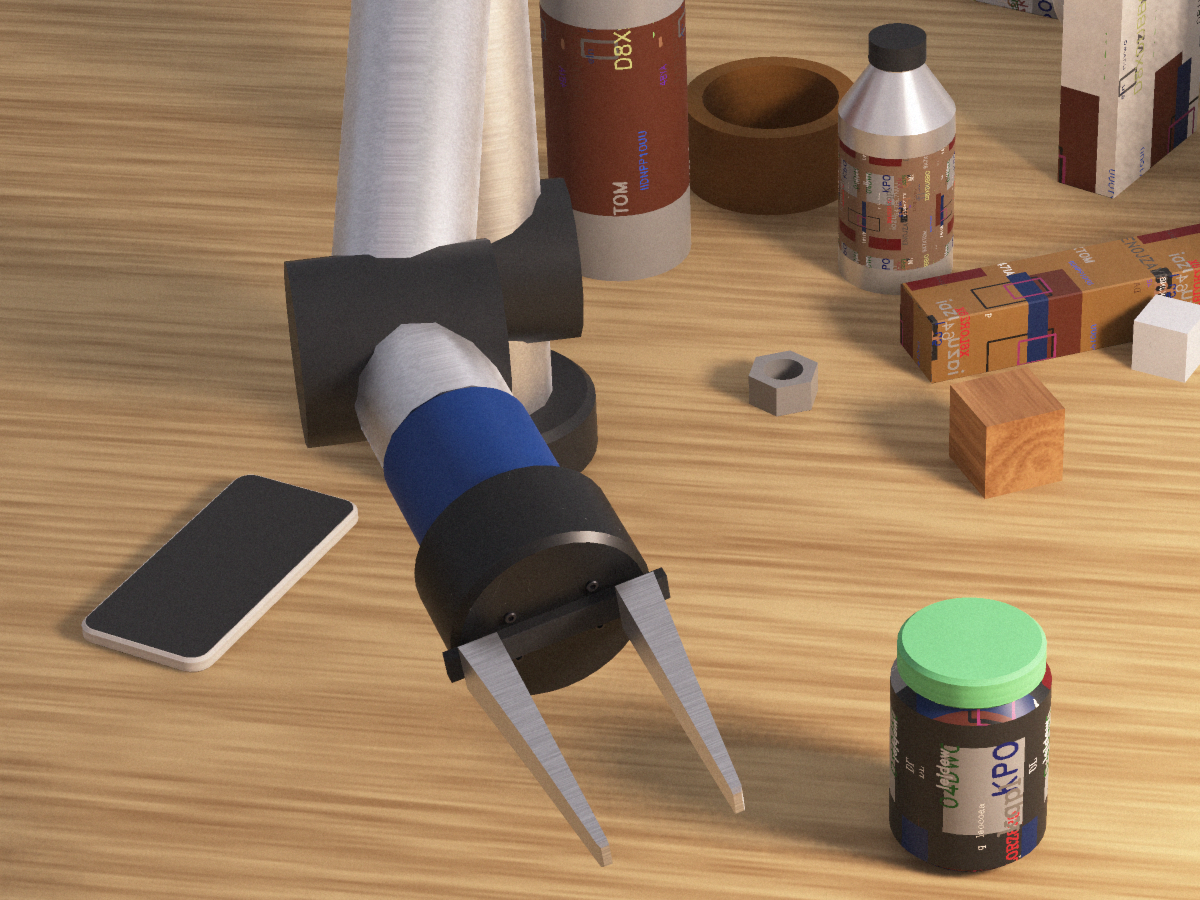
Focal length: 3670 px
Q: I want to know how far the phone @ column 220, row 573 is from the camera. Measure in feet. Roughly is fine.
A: The depth of the phone @ column 220, row 573 is 6 ft.
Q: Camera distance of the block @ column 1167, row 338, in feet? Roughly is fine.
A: The camera's distance to the block @ column 1167, row 338 comes out to 6 ft.
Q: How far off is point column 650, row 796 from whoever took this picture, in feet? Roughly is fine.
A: Point column 650, row 796 lies at roughly 5 ft from the camera.
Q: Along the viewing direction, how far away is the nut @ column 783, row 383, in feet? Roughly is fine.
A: In this image, the depth of the nut @ column 783, row 383 is roughly 6 ft.
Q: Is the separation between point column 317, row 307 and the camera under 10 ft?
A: Yes.
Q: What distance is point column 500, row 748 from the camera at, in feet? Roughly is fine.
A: The range from the camera to point column 500, row 748 is 5 ft.
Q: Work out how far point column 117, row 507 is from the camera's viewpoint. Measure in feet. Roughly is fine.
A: The z-distance from the camera to point column 117, row 507 is 6 ft.
